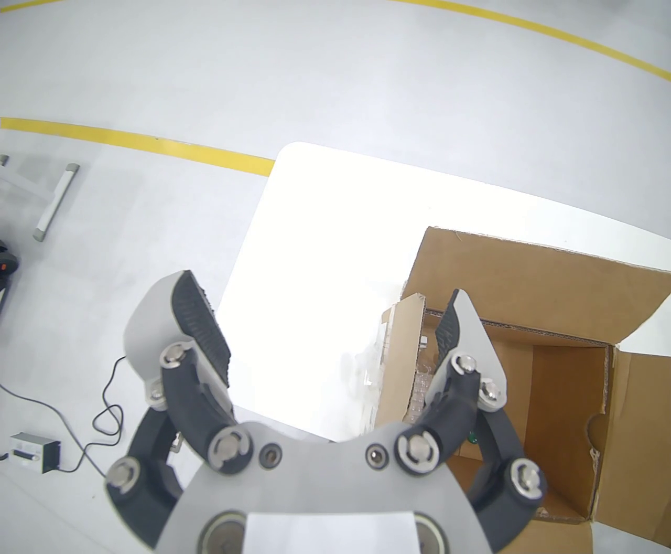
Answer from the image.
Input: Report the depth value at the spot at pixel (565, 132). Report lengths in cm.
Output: The depth is 123 cm.
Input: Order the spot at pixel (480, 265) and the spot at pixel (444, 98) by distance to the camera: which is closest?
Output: The spot at pixel (480, 265), by the look of it.
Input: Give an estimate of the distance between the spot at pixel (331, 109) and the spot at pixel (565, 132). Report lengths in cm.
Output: My estimate is 127 cm.
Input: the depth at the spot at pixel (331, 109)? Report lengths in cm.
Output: The depth is 135 cm.
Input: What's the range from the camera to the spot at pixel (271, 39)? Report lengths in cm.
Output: Looks like 150 cm.
